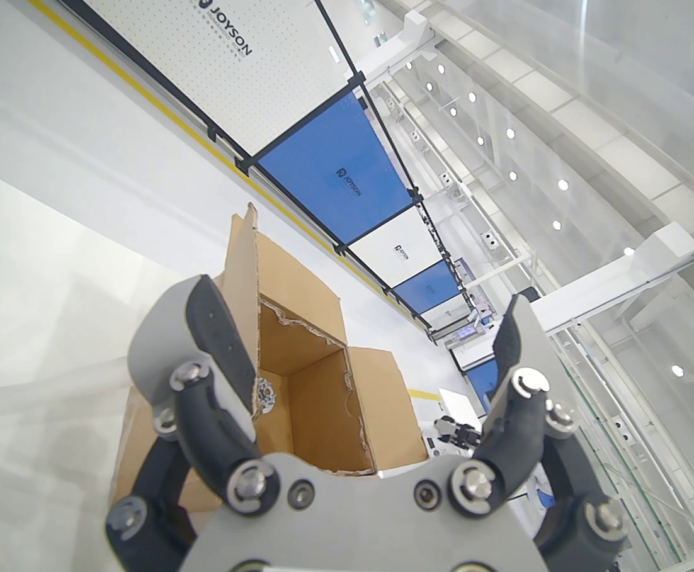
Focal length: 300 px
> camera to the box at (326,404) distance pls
It's about 0.58 m away.
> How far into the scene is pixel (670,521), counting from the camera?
Approximately 4.71 m.
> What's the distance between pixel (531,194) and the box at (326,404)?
They're about 7.88 m apart.
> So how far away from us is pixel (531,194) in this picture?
I'd say 6.71 m.
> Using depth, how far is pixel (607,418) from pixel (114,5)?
My estimate is 8.87 m.
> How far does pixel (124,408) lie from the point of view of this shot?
Around 0.37 m.
